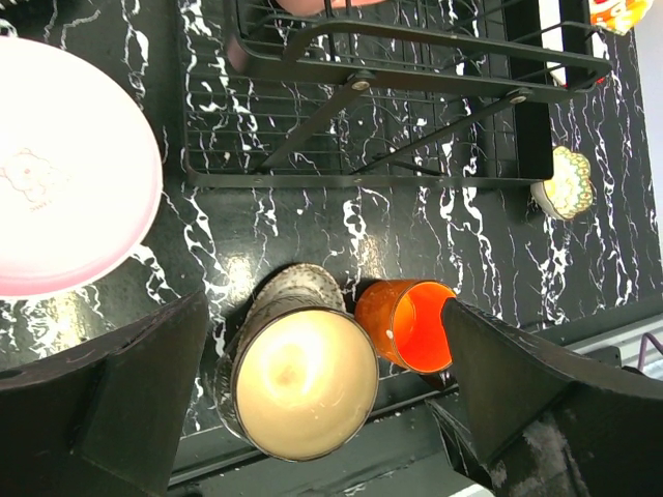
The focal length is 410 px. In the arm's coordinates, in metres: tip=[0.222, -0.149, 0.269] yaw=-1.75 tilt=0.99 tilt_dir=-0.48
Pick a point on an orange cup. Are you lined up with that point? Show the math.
Orange cup: pixel (406, 335)
Going straight down, the gripper lands at: (218, 285)
Error right in the image ≈ 0.203 m
Error up in the image ≈ -0.056 m
Image right, in the arm's axes = (cos(yaw), sin(yaw)) = (cos(-1.75), sin(-1.75)) = (-0.178, -0.984)
Image up, in the arm's axes = (-sin(yaw), cos(yaw)) = (0.984, -0.178)
Move = error right * image right + error up * image up = 0.203 * (-0.178, -0.984) + (-0.056) * (0.984, -0.178) = (-0.091, -0.190) m
Goal = tip + move = (0.222, -0.149) + (-0.091, -0.190) = (0.131, -0.339) m
Distance to move = sqrt((-0.091)^2 + (-0.190)^2) = 0.211 m
Lined up (within 0.02 m)? 0.211 >= 0.02, so no
